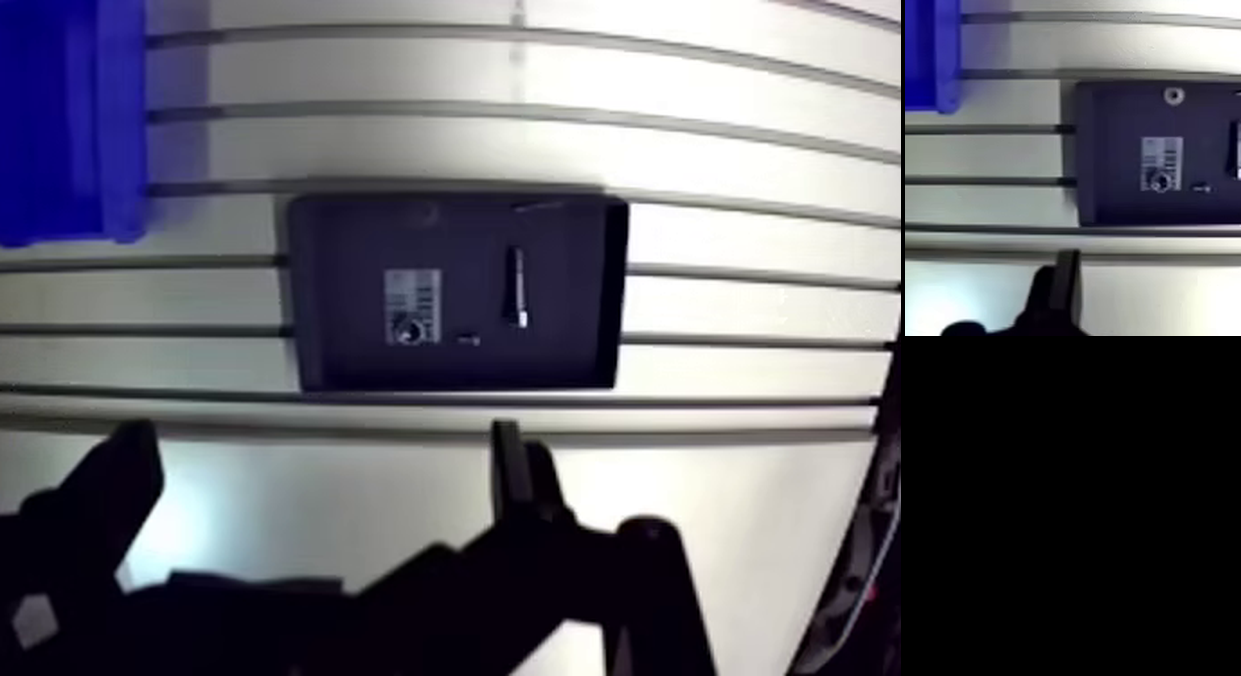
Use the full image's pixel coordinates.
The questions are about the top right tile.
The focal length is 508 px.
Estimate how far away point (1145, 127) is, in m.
0.44
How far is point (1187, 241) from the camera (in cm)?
49.2
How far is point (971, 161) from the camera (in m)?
0.45
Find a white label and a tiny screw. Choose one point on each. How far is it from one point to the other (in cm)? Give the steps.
White label: pixel (1162, 155), depth: about 44.9 cm
Tiny screw: pixel (1203, 186), depth: about 45.8 cm
Gap in the image plane: about 4.7 cm
Depth gap = 45.8 - 44.9 = 0.9 cm
Straight-line distance = sqrt(gap in the image plane^2 + depth gap^2) = sqrt(4.7^2 + 0.9^2) = 4.8 cm
